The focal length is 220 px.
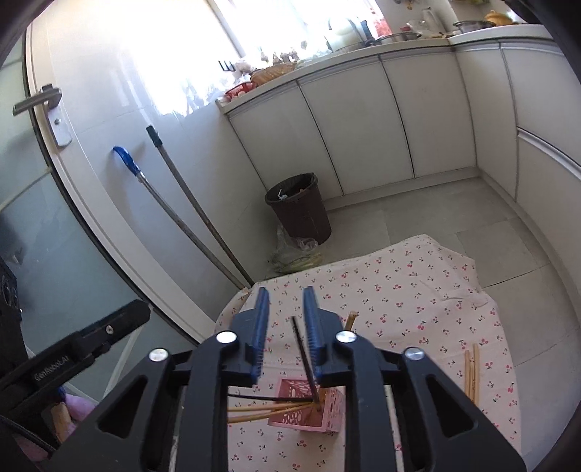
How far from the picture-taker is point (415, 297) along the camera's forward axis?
36.4 cm

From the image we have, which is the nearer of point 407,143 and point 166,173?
point 166,173

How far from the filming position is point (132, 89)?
0.490 m

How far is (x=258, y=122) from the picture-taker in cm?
100.0

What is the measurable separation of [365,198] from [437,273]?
2.751ft

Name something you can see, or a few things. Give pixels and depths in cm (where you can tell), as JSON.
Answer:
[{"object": "dark chopstick", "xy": [302, 350]}, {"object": "holder", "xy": [308, 411], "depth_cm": 24.7}]

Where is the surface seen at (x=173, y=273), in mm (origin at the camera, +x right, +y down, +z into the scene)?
(-332, 97, 593)

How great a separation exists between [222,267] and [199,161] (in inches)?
17.49

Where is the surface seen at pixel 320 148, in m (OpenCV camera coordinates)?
(0.165, -0.448, 1.021)

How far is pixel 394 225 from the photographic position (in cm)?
94.2

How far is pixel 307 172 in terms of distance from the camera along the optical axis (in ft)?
3.679

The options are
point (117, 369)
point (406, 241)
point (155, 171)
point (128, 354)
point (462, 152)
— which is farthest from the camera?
point (462, 152)

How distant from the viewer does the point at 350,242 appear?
3.255 ft

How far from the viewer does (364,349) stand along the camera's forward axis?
0.073 metres

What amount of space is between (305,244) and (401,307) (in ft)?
2.150

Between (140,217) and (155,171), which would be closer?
(140,217)

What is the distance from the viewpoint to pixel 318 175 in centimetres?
112.0

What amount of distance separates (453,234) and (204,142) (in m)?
1.100
